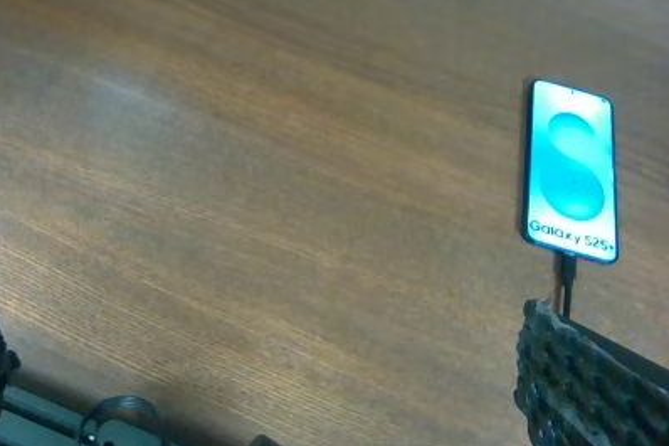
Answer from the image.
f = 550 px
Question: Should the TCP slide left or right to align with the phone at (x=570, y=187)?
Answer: right

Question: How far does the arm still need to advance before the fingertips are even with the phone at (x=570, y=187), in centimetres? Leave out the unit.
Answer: 31.8

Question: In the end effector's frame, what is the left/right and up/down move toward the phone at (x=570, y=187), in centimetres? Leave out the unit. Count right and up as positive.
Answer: 25.0, -15.3

